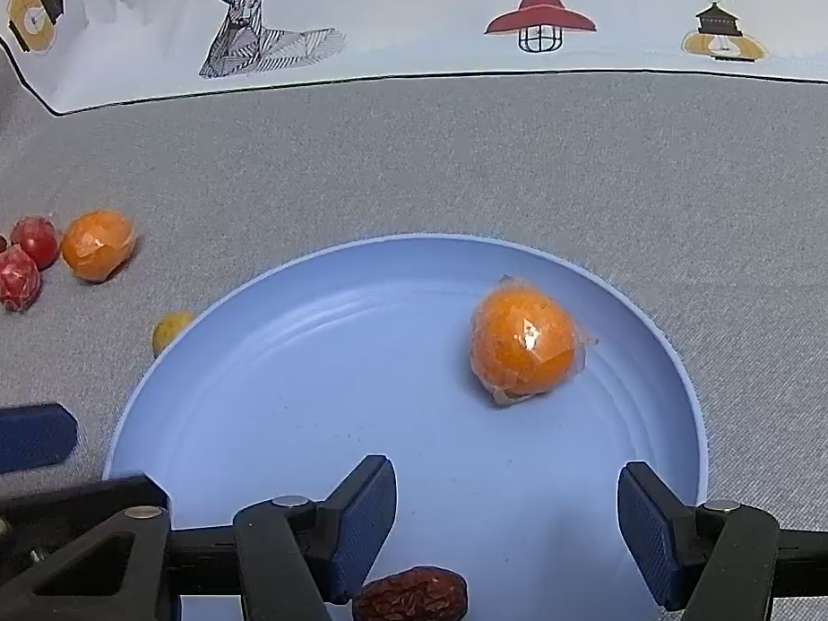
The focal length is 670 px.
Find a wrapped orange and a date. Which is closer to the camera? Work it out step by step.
Wrapped orange: pixel (522, 343), depth ~ 22.6 cm
Date: pixel (410, 603), depth ~ 17.2 cm
Comparison: 17.2 < 22.6
Closer to the camera: date
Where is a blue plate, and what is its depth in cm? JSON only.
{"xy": [603, 289], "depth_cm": 24.7}
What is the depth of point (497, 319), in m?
0.23
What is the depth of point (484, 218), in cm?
32.9
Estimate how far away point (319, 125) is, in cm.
41.0
